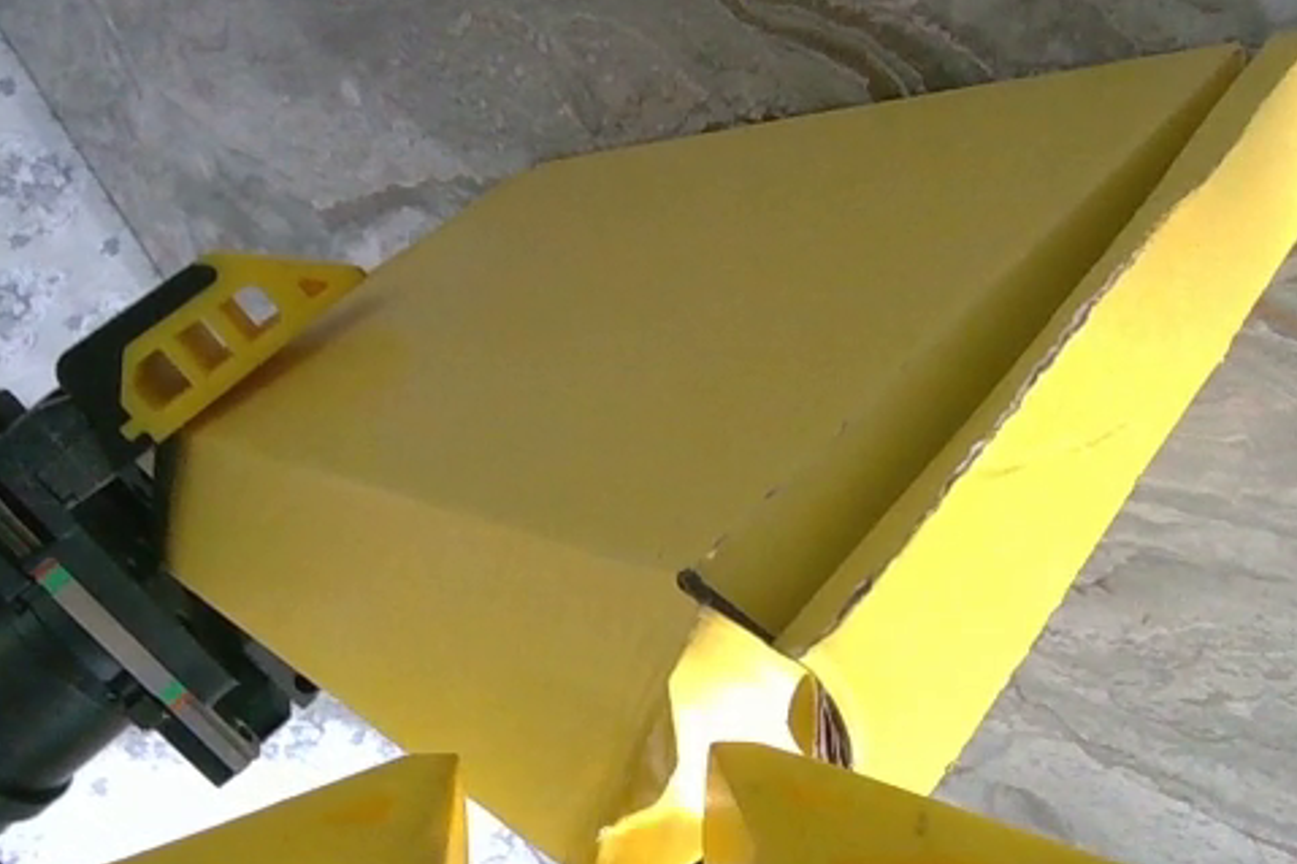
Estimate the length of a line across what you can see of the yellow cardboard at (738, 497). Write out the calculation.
True size ~ 16.9 cm
Opposite edges: (205, 593), (1173, 420)
Apparent size = sqrt((1173 - 205)**2 + (593 - 420)**2) = 983 px
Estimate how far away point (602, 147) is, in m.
0.289
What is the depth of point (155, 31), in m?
0.468
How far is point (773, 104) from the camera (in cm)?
23.7
